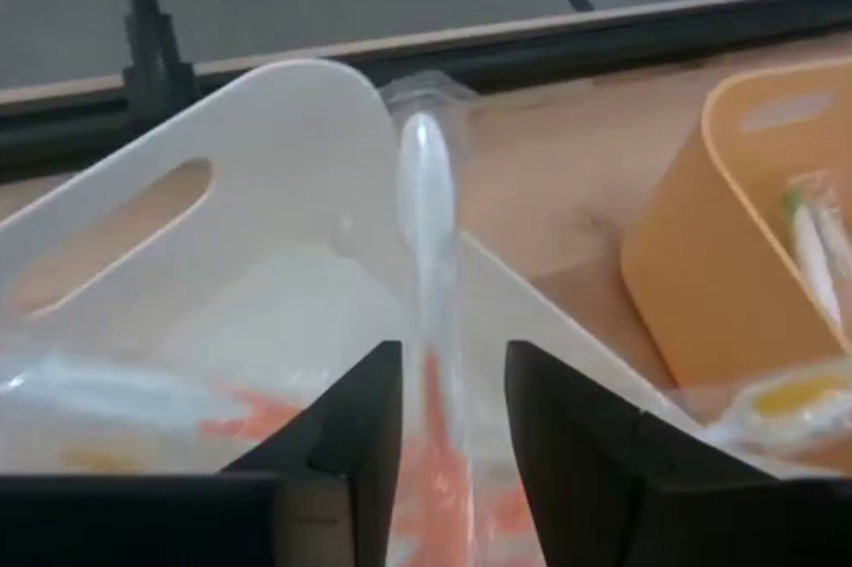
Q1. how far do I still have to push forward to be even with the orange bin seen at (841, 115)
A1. 0.127 m

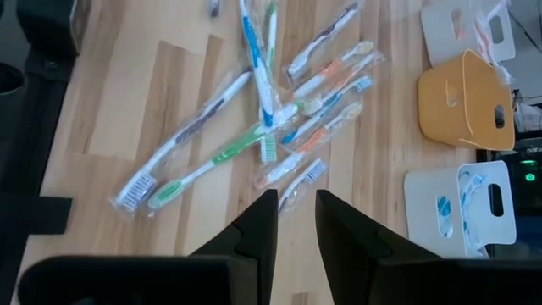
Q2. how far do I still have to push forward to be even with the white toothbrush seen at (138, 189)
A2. 0.091 m

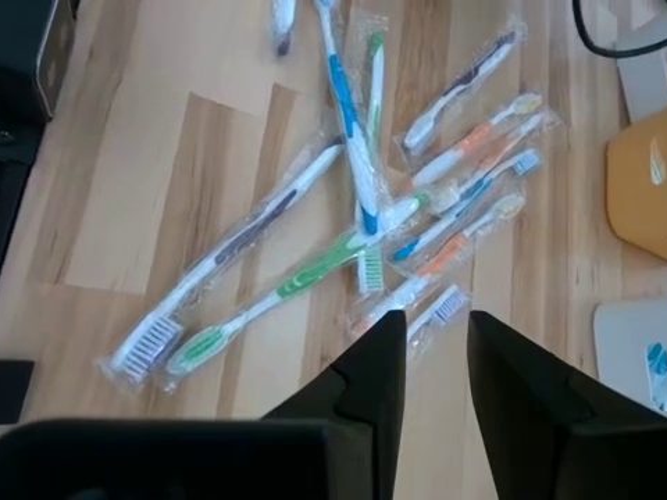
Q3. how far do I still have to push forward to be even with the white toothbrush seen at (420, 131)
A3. 0.236 m

